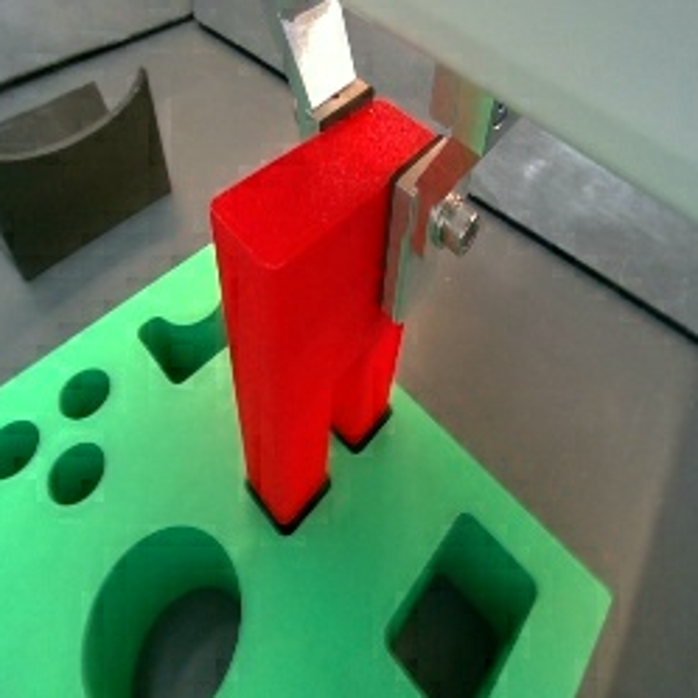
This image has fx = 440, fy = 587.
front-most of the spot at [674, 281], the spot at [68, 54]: the spot at [674, 281]
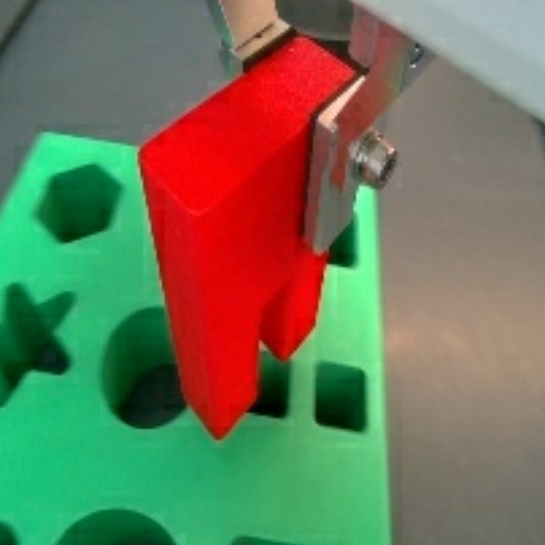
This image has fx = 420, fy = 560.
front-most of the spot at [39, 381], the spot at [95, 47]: the spot at [39, 381]
